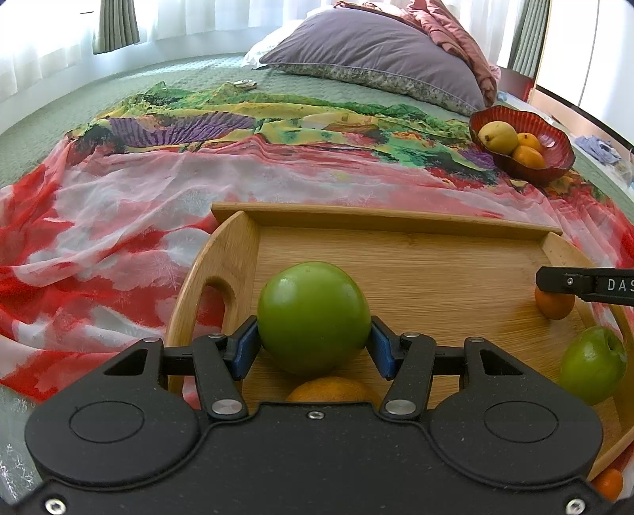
I'd like the distance from the camera to the surface at 386,350. Answer in mm. Reply in plain English. -> Roughly 105 millimetres.
What's the as-the-crow-flies distance from the surface at 234,167 to the surface at 459,115, in mm? Reply in plain English. -> I'd say 626 millimetres.
Is the surface at 201,277 farther from the camera than the surface at 101,161, or is it the other way around? Reply in plain English. -> The surface at 101,161 is more distant.
At what distance from the camera does the surface at 196,46 appear, in mm? Reply in plain English. -> Roughly 1145 millimetres from the viewpoint.
Taking depth into account, what's the distance between the surface at 162,42 and the surface at 101,161, in mm? Reply in plain English. -> Looks like 1338 millimetres.
Say how far the surface at 196,46 is from the surface at 201,277. Answer in mm. Reply in plain English. -> The distance is about 1529 millimetres.
